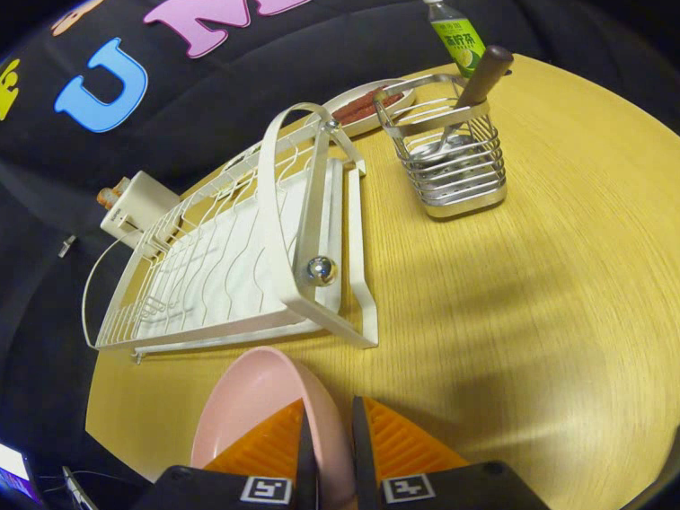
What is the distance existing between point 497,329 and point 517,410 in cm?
5.7

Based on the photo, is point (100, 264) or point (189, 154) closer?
point (189, 154)

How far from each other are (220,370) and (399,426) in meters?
0.217

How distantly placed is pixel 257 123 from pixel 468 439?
79.0 cm

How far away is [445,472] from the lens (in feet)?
0.193

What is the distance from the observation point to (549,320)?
0.136 meters

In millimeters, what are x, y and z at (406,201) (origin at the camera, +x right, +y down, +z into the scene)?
(63, -60, 274)

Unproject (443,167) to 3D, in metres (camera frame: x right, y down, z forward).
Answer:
(0.075, -0.075, 0.198)

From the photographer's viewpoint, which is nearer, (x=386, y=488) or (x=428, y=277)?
(x=386, y=488)

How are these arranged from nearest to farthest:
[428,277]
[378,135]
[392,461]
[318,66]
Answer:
[392,461] < [428,277] < [378,135] < [318,66]

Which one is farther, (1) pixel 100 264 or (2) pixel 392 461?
(1) pixel 100 264

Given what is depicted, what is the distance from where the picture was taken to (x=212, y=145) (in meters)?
0.689

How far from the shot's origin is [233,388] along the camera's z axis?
0.672 ft

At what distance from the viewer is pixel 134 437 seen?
0.257m

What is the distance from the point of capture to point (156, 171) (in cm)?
71.7

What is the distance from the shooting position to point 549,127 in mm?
239

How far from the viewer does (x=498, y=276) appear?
0.572 feet

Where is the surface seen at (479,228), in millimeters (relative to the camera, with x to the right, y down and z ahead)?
(107, -26, 209)

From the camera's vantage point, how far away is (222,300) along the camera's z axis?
1.067 feet

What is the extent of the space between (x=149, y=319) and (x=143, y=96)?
2.103 ft

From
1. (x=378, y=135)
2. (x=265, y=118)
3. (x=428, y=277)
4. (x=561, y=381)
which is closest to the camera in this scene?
(x=561, y=381)

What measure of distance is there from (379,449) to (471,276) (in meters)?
0.142

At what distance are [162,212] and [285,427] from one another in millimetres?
606
